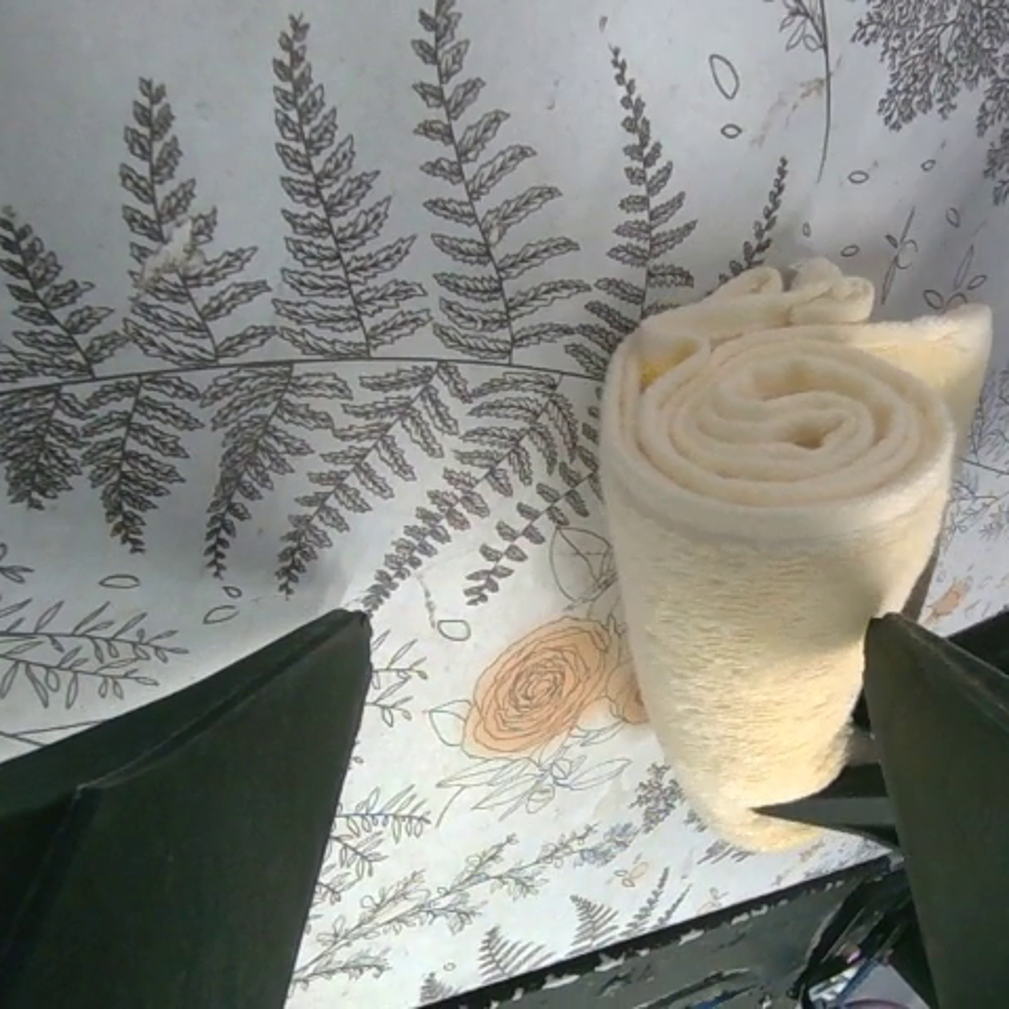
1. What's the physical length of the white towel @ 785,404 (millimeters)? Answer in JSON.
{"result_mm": 113}
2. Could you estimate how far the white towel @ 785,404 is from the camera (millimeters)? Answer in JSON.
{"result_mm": 146}
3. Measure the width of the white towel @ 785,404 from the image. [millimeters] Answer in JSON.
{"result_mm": 52}
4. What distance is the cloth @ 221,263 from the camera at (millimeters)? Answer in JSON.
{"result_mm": 113}
